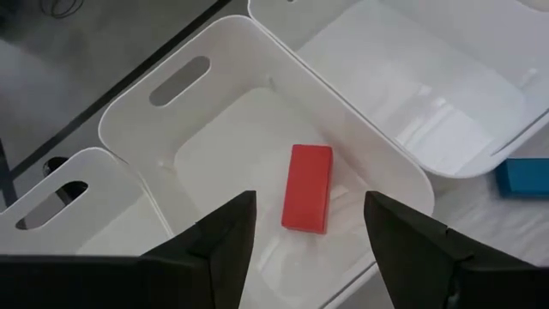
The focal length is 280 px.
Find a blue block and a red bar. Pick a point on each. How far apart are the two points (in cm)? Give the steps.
Blue block: at (523, 175), depth ≈ 18.3 cm
Red bar: at (306, 186), depth ≈ 19.5 cm
Gap across the image ≈ 14.4 cm
Depth gap = 19.5 - 18.3 = 1.2 cm
Straight-line distance = √(gap across the image² + depth gap²) = √(14.4² + 1.2²) = 14.4 cm
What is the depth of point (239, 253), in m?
0.084
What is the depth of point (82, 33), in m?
1.811
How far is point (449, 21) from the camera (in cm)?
22.9
